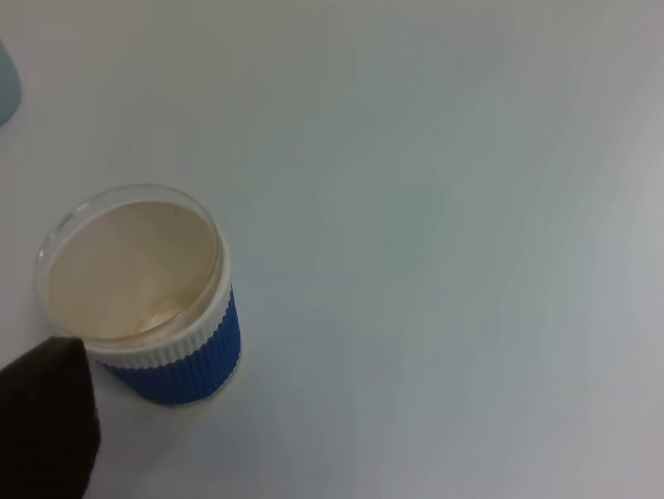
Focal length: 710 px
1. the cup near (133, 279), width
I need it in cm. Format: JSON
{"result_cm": 7.1}
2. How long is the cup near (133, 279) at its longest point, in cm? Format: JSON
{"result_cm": 10.5}
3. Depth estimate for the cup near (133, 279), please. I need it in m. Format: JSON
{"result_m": 0.302}
